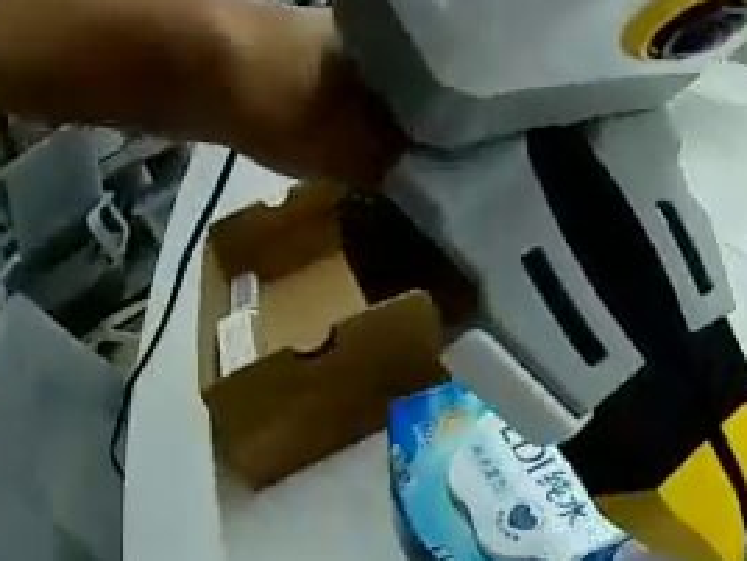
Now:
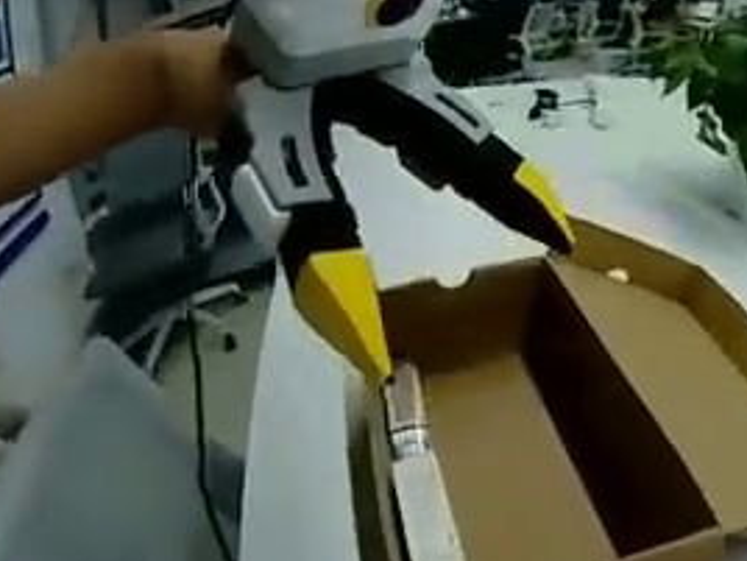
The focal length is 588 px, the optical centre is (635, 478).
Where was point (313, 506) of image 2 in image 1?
[180, 390]
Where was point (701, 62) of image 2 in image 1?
out of view
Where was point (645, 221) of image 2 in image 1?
hidden
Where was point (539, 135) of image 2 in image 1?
hidden
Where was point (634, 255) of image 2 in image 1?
hidden
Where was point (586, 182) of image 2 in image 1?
hidden
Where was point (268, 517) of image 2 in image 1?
[149, 407]
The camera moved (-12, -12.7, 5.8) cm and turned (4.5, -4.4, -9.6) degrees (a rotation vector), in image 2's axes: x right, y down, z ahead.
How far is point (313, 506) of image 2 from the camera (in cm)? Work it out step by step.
Same point in image 1: (180, 390)
Lens distortion: too large to triangulate
Estimated depth ≈ 37.5 cm
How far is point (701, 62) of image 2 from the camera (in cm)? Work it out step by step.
Same point in image 1: out of view, so can't triangulate
Estimated depth ≈ 60.3 cm
